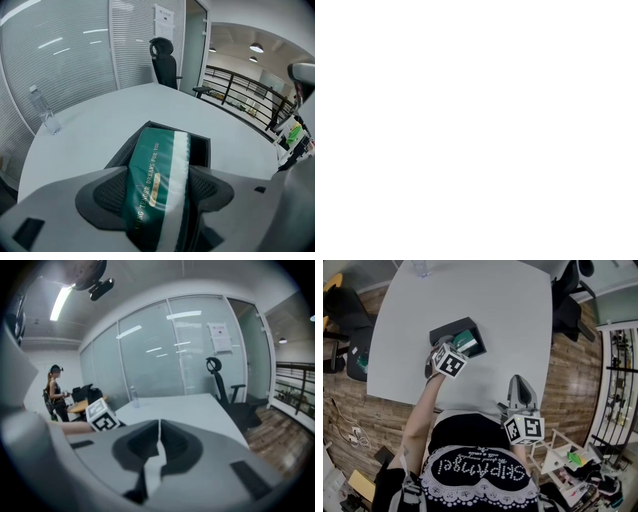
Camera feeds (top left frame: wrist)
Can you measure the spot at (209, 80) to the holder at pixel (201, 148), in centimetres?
The distance is about 263.7 cm.

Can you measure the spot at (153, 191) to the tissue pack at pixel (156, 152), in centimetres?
The distance is about 4.0 cm.

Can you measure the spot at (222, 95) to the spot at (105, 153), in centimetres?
The distance is about 273.7 cm.

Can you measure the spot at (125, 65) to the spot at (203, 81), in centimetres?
The distance is about 216.2 cm.

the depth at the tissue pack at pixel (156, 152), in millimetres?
It's about 94 mm away.

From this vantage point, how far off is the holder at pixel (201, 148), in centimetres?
Estimated at 14.4 cm.

